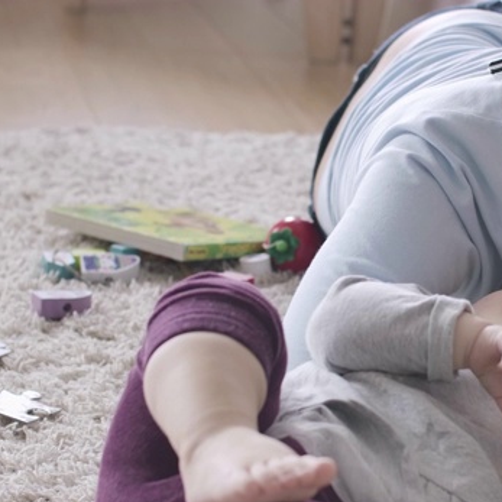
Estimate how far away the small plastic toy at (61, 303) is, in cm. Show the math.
Opposite edges: (32, 305), (91, 303)
Actual span ≈ 7.0 cm
Apparent span = √((91 − 32)² + (305 − 303)²) = 59 px
Focal length ≈ 1170 px
Depth = focal length × actual span ÷ apparent span = 1170 × 7.0 ÷ 59 = 138.8 cm
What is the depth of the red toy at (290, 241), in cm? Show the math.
Opposite edges: (264, 242), (323, 242)
Actual span ≈ 8.0 cm
Apparent span = 323 − 264 = 59 px
Depth = focal length × actual span ÷ apparent span = 1170 × 8.0 ÷ 59 = 158.6 cm
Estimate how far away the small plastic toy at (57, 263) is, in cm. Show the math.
Opposite edges: (41, 264), (77, 264)
Actual span ≈ 4.7 cm
Apparent span = 77 − 41 = 36 px
Depth = focal length × actual span ÷ apparent span = 1170 × 4.7 ÷ 36 = 152.8 cm
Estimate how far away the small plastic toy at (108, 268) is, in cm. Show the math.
Opposite edges: (78, 267), (139, 267)
Actual span ≈ 7.8 cm
Apparent span = 139 − 78 = 61 px
Depth = focal length × actual span ÷ apparent span = 1170 × 7.8 ÷ 61 = 149.6 cm
